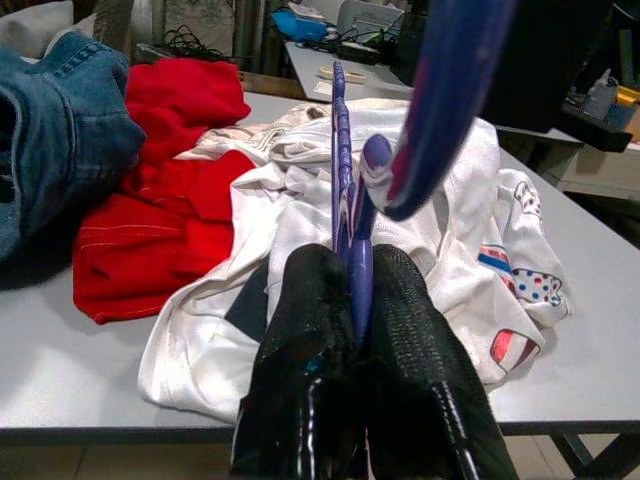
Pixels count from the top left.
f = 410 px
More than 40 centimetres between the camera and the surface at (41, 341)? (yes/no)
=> no
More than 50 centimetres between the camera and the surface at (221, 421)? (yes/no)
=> no
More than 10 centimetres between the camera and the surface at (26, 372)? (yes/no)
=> yes
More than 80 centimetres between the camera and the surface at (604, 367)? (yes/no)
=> no
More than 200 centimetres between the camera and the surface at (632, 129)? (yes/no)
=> no
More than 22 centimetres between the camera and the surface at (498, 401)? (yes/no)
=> yes
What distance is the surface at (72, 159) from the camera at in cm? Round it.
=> 25
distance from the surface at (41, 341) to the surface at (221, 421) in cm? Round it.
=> 12
